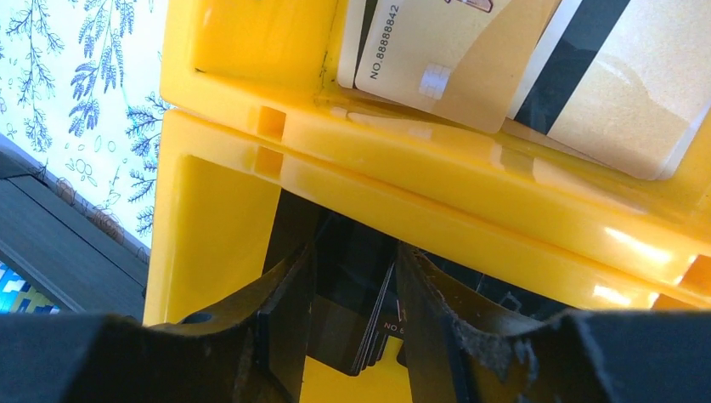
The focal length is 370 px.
Find the real distance, not the image one, between the spot at (413,312) and the spot at (15,186). (in mm) Use a full sentence. Answer: distance from the spot at (413,312) to the spot at (15,186) is roughly 248 millimeters
Find the real distance, not the image one, between the spot at (275,246) and the spot at (676,108). (in mm) Use a full sentence. Answer: distance from the spot at (275,246) to the spot at (676,108) is roughly 155 millimeters
Find the real distance, not the image one, between the spot at (439,185) and the spot at (544,144). (in mm) Use a full sentence. Answer: distance from the spot at (439,185) to the spot at (544,144) is roughly 78 millimeters
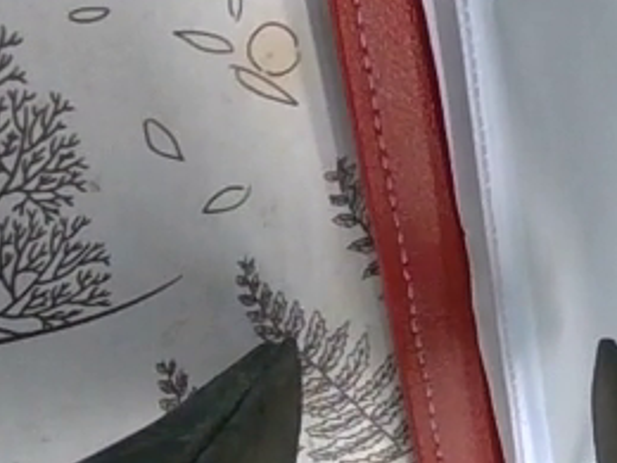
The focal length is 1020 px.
Find the real distance, not the image one, between the spot at (444,430) and the spot at (309,222). (in mm) Use a full sentence. Answer: distance from the spot at (444,430) to the spot at (309,222) is roughly 43 millimeters
Find the real distance, not the image one, between the spot at (212,100) and the spot at (444,58). (in mm) Use a full sentence. Answer: distance from the spot at (212,100) to the spot at (444,58) is roughly 32 millimeters
Find the real distance, not the image one, between the spot at (153,46) and the spot at (181,172). (in mm) Use a full sentence. Answer: distance from the spot at (153,46) to the spot at (181,172) is roughly 17 millimeters
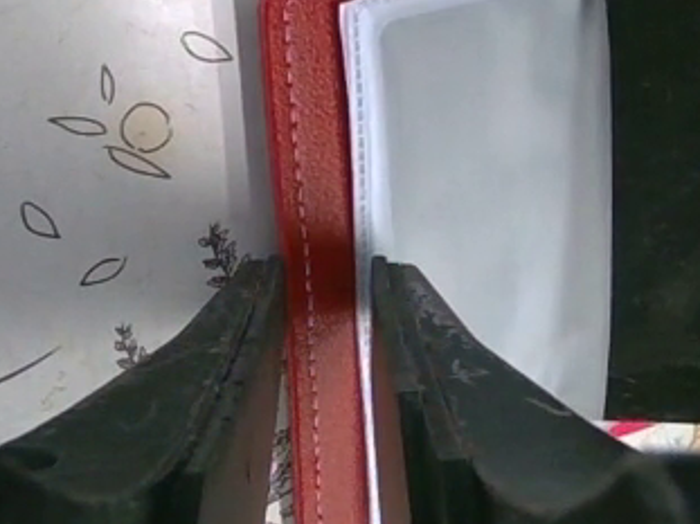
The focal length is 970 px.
Find the real distance, not the image one, between the spot at (647,212) and the spot at (552,145). (in mm) Use a full sentence. Answer: distance from the spot at (647,212) to the spot at (552,145) is roughly 25 millimeters
Find the real distance, not the image one, between the spot at (61,210) and the spot at (671,97). (in mm) Use a full sentence. Answer: distance from the spot at (61,210) to the spot at (671,97) is roughly 107 millimeters
Find the real distance, not the image one, between the spot at (469,365) and the spot at (354,25). (in mm) Use a full sentence. Answer: distance from the spot at (469,365) to the spot at (354,25) is roughly 62 millimeters
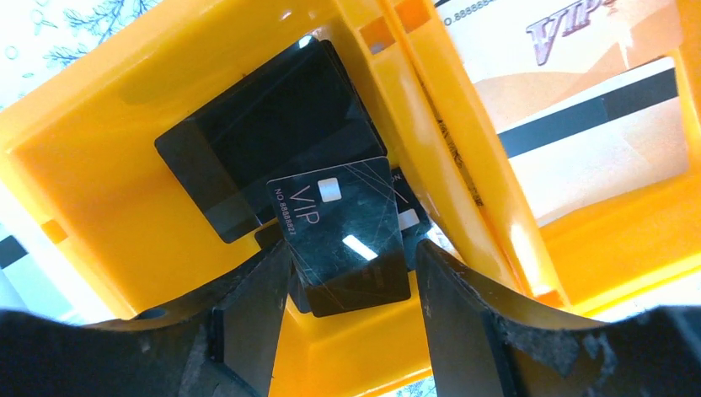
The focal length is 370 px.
Find the real distance, not the image one, between the spot at (652,50) and the spot at (343,277). (in mm) Use a full sentence. Answer: distance from the spot at (652,50) to the spot at (343,277) is roughly 169 millimeters
Find the real distance, not the image one, between the spot at (462,314) and the spot at (534,12). (in mm) Use a full sentence. Answer: distance from the spot at (462,314) to the spot at (534,12) is roughly 139 millimeters
Find the real distance, not the image one, between the spot at (107,317) and the spot at (184,322). (in mm) Use a full sentence. Answer: distance from the spot at (107,317) to the spot at (184,322) is roughly 91 millimeters
